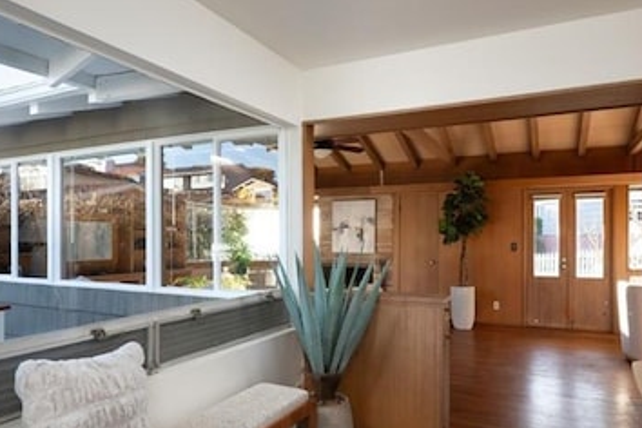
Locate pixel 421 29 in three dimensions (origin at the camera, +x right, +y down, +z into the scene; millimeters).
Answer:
(564, -1022, 2604)

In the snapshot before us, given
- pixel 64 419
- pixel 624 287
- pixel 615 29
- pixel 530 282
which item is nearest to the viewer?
pixel 64 419

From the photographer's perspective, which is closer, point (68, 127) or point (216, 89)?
point (216, 89)

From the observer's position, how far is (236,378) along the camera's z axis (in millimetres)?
2534

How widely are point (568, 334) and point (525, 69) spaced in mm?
4911

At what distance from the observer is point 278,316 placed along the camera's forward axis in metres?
3.03

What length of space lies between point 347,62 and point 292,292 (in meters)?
1.56

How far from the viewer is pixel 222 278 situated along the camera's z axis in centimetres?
343

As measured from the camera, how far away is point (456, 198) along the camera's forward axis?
6.67 meters

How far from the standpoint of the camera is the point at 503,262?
6.95m

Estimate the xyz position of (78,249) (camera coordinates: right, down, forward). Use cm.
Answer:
(-212, 32, 397)

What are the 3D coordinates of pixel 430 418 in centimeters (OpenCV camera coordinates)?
(68, 127, 274)

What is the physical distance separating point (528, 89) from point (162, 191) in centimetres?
279

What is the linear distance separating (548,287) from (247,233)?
518cm

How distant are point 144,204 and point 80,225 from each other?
681mm

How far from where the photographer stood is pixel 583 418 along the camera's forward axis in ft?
10.9

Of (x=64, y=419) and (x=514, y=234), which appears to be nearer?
(x=64, y=419)

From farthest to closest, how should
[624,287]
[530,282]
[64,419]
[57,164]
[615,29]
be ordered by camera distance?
1. [530,282]
2. [624,287]
3. [57,164]
4. [615,29]
5. [64,419]

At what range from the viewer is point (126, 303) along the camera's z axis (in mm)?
3783

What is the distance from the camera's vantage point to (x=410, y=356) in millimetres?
2833

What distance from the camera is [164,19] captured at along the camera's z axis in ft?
6.91

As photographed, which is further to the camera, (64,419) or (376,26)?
(376,26)

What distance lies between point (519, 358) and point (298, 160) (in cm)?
358
